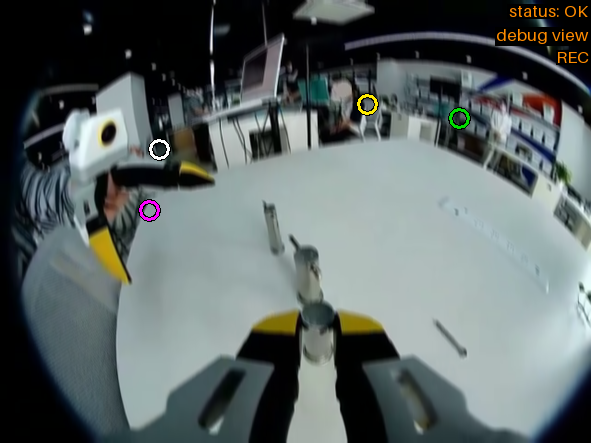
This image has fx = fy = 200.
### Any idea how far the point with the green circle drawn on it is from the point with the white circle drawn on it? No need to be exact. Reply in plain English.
About 7.6 m, straight-line.

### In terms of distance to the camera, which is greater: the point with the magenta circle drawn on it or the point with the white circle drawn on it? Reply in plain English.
The point with the white circle drawn on it, it's more distant.

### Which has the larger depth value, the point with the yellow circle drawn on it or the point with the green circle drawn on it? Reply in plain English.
The point with the green circle drawn on it, it's more distant.

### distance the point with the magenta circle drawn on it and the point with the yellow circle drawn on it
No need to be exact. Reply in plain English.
Around 2.8 m.

